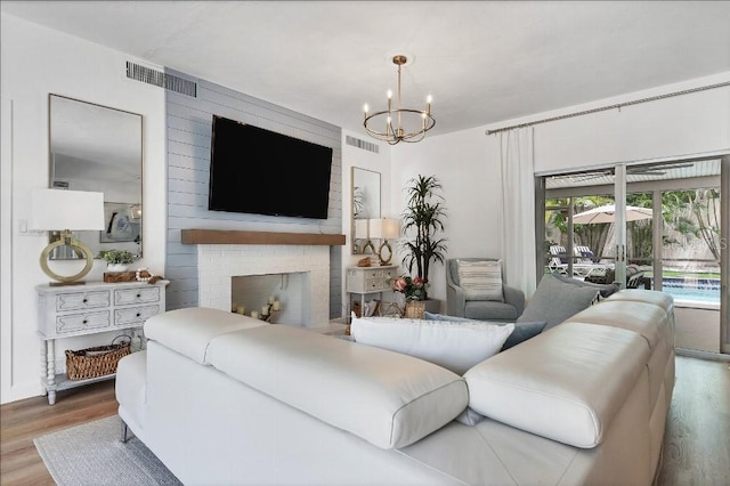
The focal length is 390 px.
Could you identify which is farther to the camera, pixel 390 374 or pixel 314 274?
pixel 314 274

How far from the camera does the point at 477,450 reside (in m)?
0.75

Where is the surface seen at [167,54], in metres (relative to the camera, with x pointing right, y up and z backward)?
(-1.57, 1.49, -3.11)

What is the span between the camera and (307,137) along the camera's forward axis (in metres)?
4.53

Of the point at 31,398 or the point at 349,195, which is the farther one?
the point at 349,195

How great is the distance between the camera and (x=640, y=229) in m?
4.01

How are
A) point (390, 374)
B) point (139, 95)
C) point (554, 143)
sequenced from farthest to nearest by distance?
point (554, 143) → point (139, 95) → point (390, 374)

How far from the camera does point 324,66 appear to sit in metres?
3.31

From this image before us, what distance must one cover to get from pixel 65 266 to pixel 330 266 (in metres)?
2.66

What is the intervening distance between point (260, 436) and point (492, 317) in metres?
3.27

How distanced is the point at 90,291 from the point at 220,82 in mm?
2167

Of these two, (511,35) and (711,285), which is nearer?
(511,35)

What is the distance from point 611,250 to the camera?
164 inches

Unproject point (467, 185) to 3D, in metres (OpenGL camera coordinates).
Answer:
(1.32, 0.75, -5.08)

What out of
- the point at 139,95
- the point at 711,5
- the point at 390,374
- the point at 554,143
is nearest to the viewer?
the point at 390,374

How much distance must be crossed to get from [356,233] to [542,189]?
7.57 feet

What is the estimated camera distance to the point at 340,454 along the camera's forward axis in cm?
84

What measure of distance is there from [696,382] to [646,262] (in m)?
1.42

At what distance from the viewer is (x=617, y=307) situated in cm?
175

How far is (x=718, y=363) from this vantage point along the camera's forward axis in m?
3.42

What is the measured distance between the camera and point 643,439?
1272 mm

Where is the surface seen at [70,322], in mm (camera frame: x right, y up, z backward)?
(-1913, -514, -2545)

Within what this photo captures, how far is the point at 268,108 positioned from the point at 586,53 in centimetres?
295
